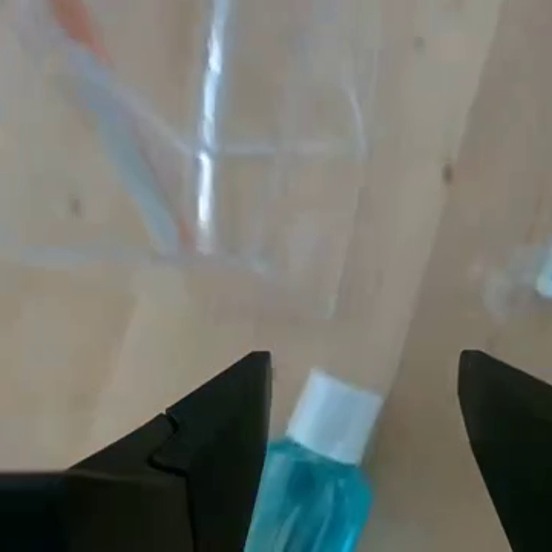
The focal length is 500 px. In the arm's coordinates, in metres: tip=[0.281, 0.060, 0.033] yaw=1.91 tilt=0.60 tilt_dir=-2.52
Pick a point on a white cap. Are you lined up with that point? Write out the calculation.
White cap: at (335, 417)
Spot straight below the gripper: (377, 374)
Offset right in the image: about -0.013 m
Offset up in the image: about -0.012 m
Image right, in the arm's axes = (cos(yaw), sin(yaw)) = (cos(1.91), sin(1.91)) = (-0.333, 0.943)
Image up, in the arm's axes = (-sin(yaw), cos(yaw)) = (-0.943, -0.333)
Move = offset right * image right + offset up * image up = -0.013 * (-0.333, 0.943) + (-0.012) * (-0.943, -0.333) = (0.016, -0.008) m
Target = tip + move = (0.281, 0.060) + (0.016, -0.008) = (0.297, 0.052) m
Distance to move = sqrt(0.016^2 + (-0.008)^2) = 0.018 m
Lined up (within 0.02 m)? 0.018 < 0.02, so yes
